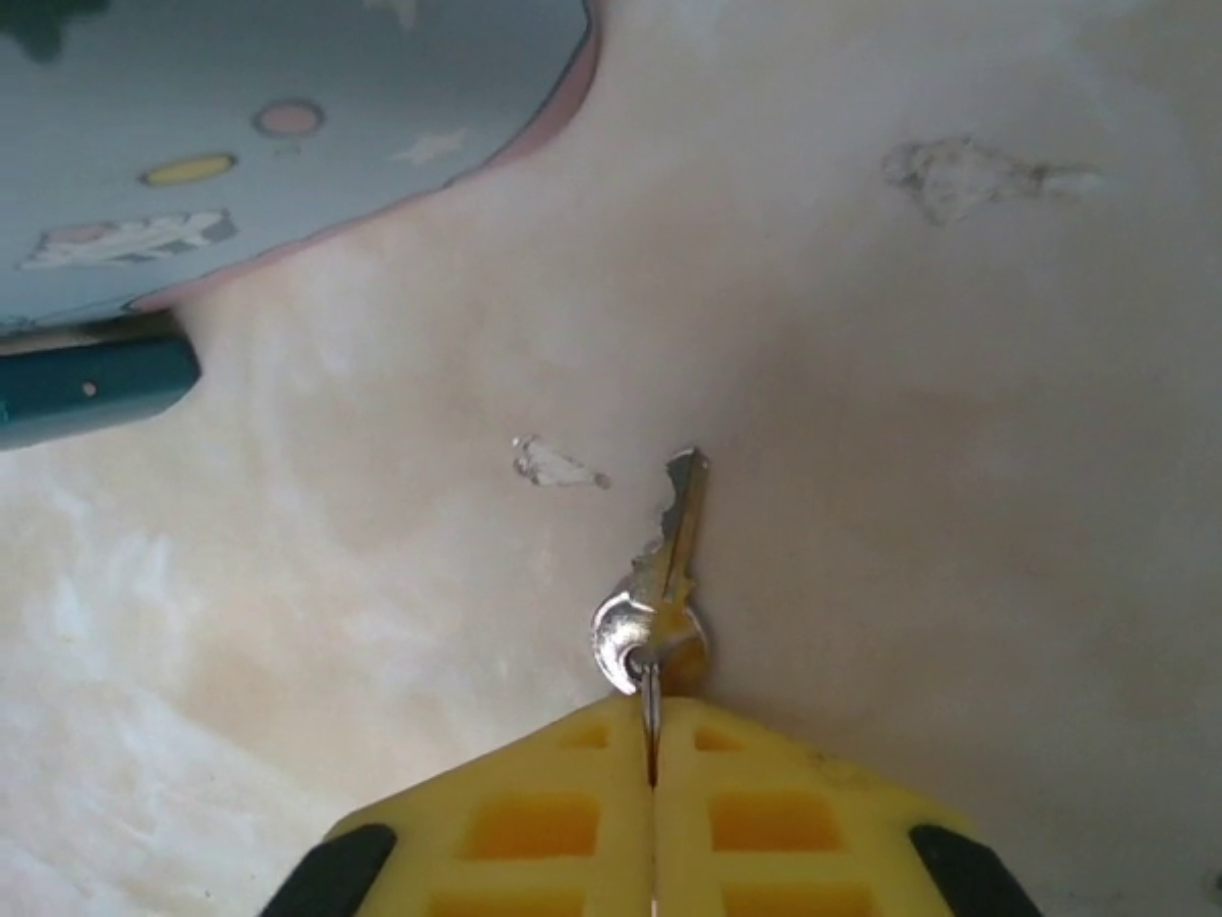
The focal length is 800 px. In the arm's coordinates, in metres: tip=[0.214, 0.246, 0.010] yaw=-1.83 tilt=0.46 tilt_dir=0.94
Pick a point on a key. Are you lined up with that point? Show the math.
Key: at (683, 520)
Spot straight below the gripper: (668, 723)
Error right in the image ≈ 0.002 m
Error up in the image ≈ 0.026 m
Image right, in the arm's axes = (cos(yaw), sin(yaw)) = (cos(-1.83), sin(-1.83)) = (-0.256, -0.967)
Image up, in the arm's axes = (-sin(yaw), cos(yaw)) = (0.967, -0.256)
Move = error right · image right + error up · image up = 0.002 · (-0.256, -0.967) + 0.026 · (0.967, -0.256) = (0.025, -0.009) m
New position = tip + move = (0.214, 0.246) + (0.025, -0.009) = (0.239, 0.237) m
Length of the move = √(0.025² + (-0.009)²) = 0.027 m
Lined up (within 0.02 m)? 0.027 ≥ 0.02, so no
